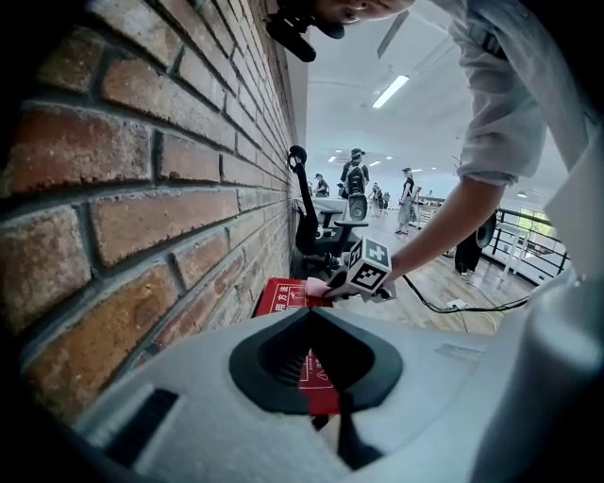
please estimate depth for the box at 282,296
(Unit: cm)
38 cm
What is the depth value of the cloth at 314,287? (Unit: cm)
38 cm
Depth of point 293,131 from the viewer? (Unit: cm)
124 cm
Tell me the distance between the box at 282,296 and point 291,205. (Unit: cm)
107 cm
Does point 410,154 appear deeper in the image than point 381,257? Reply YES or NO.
YES
